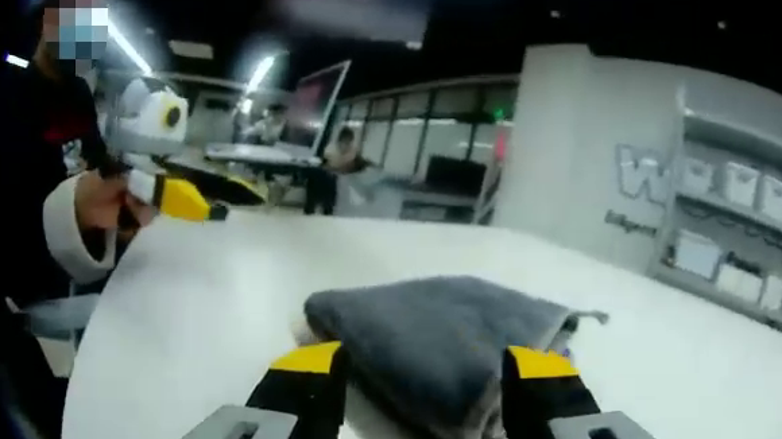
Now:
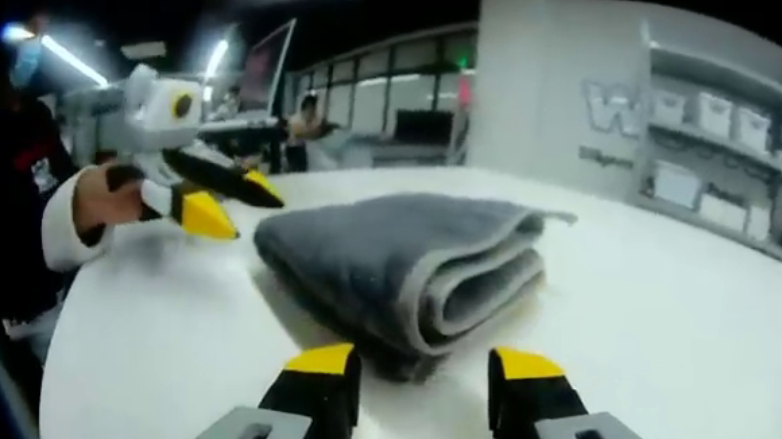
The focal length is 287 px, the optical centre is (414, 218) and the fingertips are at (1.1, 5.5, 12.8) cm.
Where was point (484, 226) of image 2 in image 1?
[531, 331]
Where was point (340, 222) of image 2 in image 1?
[390, 308]
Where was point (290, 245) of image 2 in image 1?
[345, 327]
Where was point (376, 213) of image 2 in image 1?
[424, 300]
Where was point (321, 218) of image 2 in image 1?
[371, 301]
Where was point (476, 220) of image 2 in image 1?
[522, 322]
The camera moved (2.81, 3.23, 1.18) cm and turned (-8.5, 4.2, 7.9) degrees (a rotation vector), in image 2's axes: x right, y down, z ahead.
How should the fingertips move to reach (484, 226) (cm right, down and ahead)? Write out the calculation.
Match in image 1: (531, 331)
Lens distortion: too large to triangulate
Depth ≈ 17.0 cm
Right of the camera = (x - centre x) × depth / focal length = (484 - 414) × 17.0 / 287 = 4.1 cm
Down from the camera = (y - centre y) × depth / focal length = (226 - 218) × 17.0 / 287 = 0.5 cm
Offset = (right, down, depth) - fingertips = (4.1, 0.5, 17.0) - (1.1, 5.5, 12.8) = (3.0, -5.0, 4.2) cm
If I closed now, would that point be between the fingertips? no
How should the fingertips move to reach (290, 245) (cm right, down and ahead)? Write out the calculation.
Match in image 1: (345, 327)
Lens distortion: too large to triangulate
Depth ≈ 15.7 cm
Right of the camera ≈ -7.3 cm
Down from the camera ≈ 1.6 cm
Offset = (right, down, depth) - fingertips = (-7.3, 1.6, 15.7) - (1.1, 5.5, 12.8) = (-8.4, -3.9, 2.9) cm
If I closed now, would that point be between the fingertips? no
